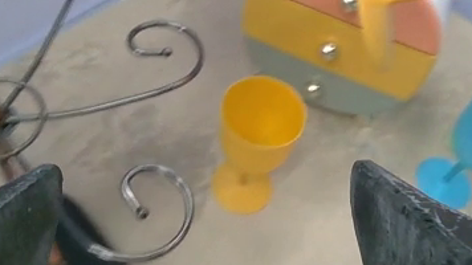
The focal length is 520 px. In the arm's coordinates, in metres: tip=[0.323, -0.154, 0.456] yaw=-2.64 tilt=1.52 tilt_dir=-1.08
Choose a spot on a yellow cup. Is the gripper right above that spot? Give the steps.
Yellow cup: pixel (263, 111)
Where the gripper would land: below the image
Gap right in the image ~ 0.083 m
Gap up in the image ~ 0.256 m
Image right, in the arm's axes = (cos(yaw), sin(yaw)) = (cos(-2.64), sin(-2.64)) = (-0.877, -0.481)
Image up, in the arm's axes = (-sin(yaw), cos(yaw)) = (0.481, -0.877)
Move = gap right * image right + gap up * image up = 0.083 * (-0.877, -0.481) + 0.256 * (0.481, -0.877) = (0.050, -0.264) m
New position = tip + move = (0.323, -0.154) + (0.050, -0.264) = (0.373, -0.418) m
Distance to move = sqrt(0.050**2 + (-0.264)**2) = 0.269 m
Lined up (within 0.02 m)? 0.269 >= 0.02, so no
